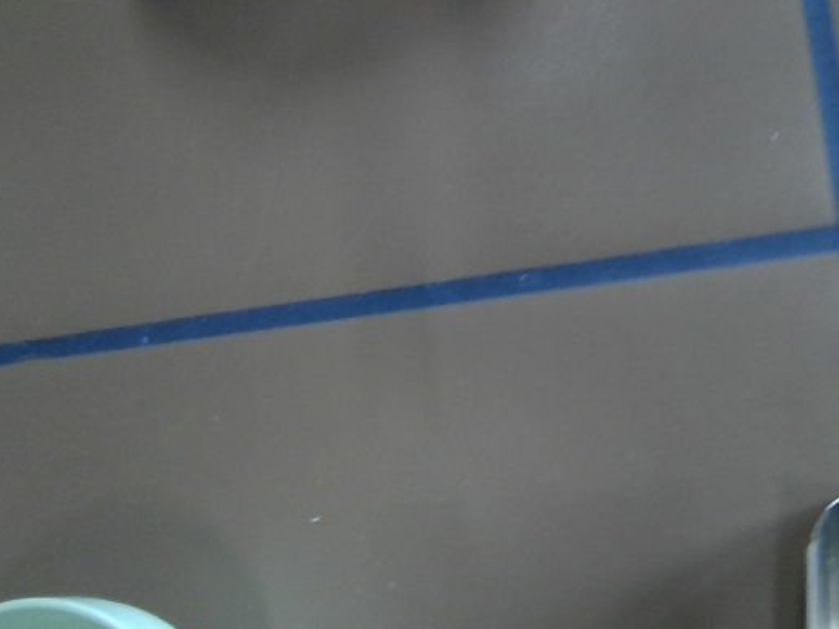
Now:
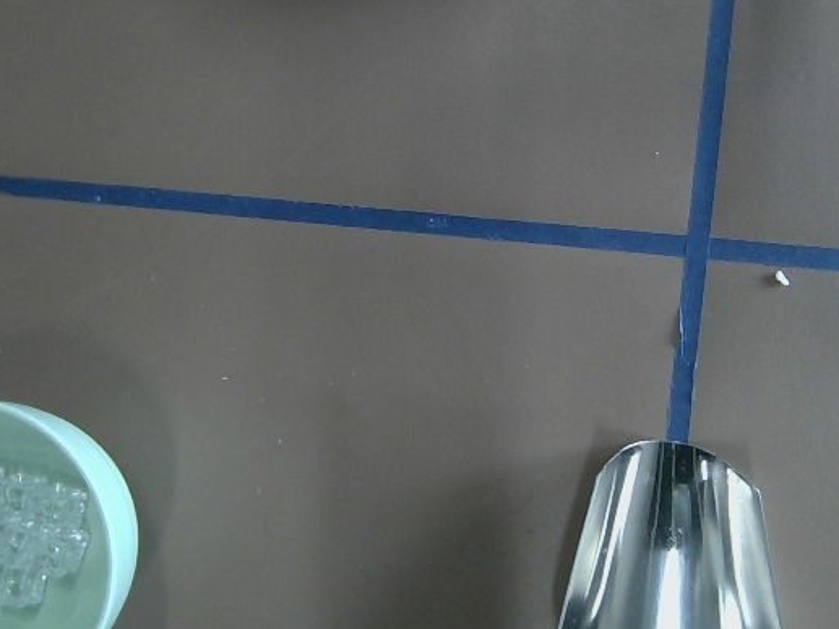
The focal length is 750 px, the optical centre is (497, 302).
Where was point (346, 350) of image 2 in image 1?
[451, 454]
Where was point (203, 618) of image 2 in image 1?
out of view
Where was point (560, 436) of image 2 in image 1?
[741, 508]
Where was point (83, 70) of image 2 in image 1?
[104, 202]
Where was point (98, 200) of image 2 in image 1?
[140, 340]
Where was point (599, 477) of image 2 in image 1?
[810, 550]
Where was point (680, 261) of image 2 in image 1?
[837, 257]
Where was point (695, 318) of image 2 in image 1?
out of view
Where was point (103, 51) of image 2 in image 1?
[122, 176]
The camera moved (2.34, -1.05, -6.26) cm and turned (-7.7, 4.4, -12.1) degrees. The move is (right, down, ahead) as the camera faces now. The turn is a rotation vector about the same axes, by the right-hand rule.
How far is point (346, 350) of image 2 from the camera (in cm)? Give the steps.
In image 1: (451, 454)
Lens distortion: small
With the camera's turn undone = (451, 454) rotated by (7.7, -4.4, 12.1) degrees = (374, 334)
Parallax in x = 374 - 346 = 28 px
Pixels from centre = 374 - 497 = -123 px
Depth = (focal length * move right - pixels from centre * move ahead) / parallax = (750 * 2.34 - (-123) * (-6.26)) / 28 = (1755 - 769.98) / 28 = 985.02 / 28 = 35.2 cm
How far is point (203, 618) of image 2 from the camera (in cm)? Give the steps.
In image 1: out of view, so can't triangulate
Estimated depth: about 36.0 cm
